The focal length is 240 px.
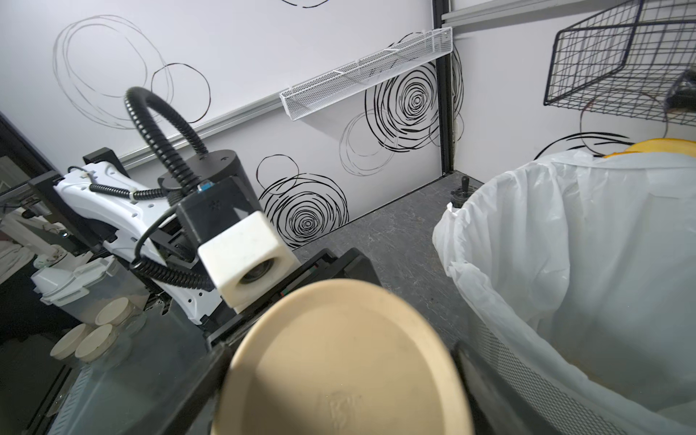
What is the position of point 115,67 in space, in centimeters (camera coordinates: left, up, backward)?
(47.2, 29.0, -50.7)

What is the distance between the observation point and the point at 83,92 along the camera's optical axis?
50.9 cm

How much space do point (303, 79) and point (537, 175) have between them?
0.551m

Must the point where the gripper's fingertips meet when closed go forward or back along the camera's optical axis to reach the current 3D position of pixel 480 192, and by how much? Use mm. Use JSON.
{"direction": "forward", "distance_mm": 187}

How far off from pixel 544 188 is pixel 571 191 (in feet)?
0.093

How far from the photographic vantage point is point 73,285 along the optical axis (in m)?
0.656

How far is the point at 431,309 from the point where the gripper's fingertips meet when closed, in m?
0.459

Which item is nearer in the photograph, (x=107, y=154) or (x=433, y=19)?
(x=107, y=154)

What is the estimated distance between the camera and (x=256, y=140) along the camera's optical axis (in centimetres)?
66.1

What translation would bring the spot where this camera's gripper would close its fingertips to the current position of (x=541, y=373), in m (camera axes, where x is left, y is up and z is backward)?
(-0.127, -0.042, -0.058)

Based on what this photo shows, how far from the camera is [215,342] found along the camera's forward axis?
0.150 metres

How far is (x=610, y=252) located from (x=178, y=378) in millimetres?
781

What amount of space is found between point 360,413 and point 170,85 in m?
0.697

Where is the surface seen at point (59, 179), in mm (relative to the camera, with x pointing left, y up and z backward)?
(341, 42, -294)

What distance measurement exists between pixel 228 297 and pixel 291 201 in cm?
68.2

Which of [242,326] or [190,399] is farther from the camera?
[242,326]

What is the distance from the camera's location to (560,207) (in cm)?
28.7

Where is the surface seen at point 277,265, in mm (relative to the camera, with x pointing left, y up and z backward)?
(30, -22, -116)

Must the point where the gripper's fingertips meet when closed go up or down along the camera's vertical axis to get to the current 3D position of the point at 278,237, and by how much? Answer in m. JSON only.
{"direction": "up", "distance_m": 0.042}

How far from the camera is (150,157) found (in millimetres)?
575

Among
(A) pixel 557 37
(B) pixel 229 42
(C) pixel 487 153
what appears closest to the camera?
(A) pixel 557 37

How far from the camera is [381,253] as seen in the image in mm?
651

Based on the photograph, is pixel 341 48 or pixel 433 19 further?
pixel 433 19

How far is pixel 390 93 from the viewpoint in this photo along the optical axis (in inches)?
28.42

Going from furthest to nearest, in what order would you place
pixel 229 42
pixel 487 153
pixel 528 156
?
pixel 487 153 > pixel 528 156 > pixel 229 42

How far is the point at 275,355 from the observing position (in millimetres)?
87
